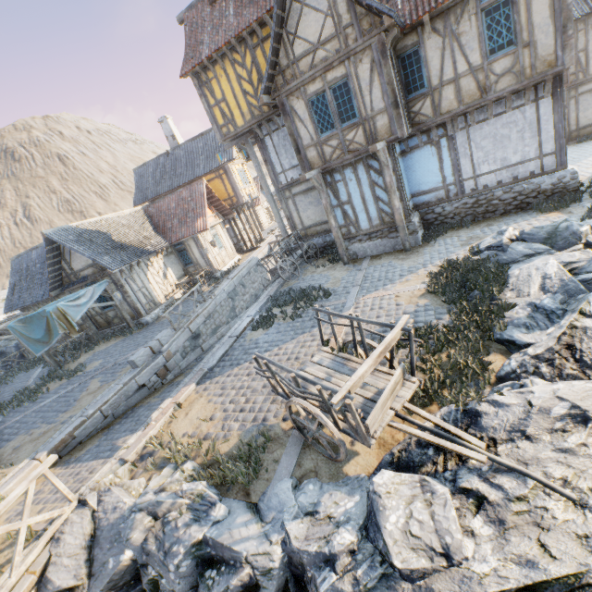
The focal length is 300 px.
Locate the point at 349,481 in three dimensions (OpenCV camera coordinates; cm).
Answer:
(77, 268, 428)

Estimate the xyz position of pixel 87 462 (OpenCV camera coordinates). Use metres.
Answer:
(-5.36, 4.29, 7.61)

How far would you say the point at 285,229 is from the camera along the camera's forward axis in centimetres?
1653

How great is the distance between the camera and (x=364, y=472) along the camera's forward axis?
4.36 meters

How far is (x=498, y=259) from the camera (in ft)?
24.6

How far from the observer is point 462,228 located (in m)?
11.6

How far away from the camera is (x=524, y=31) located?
8.64m

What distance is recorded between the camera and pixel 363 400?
4.57m

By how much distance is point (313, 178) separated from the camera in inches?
443

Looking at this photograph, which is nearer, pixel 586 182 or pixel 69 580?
pixel 69 580

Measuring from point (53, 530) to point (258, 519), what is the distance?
391cm

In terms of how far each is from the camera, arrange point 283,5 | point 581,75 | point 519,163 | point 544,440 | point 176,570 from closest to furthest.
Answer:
1. point 544,440
2. point 176,570
3. point 283,5
4. point 519,163
5. point 581,75

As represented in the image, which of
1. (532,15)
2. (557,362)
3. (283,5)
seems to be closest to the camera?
(557,362)

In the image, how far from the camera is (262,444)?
18.3ft

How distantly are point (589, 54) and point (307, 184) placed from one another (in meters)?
16.1

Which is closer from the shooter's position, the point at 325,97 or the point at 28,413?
the point at 325,97

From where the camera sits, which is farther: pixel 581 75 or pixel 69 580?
pixel 581 75

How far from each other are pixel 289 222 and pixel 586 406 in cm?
1422

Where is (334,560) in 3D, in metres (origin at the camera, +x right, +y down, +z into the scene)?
(0.43, 2.94, 3.30)

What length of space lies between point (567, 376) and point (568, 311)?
1485mm

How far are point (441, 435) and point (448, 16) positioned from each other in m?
12.0

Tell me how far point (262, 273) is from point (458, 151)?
50.1 feet

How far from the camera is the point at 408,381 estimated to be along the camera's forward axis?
4625 mm
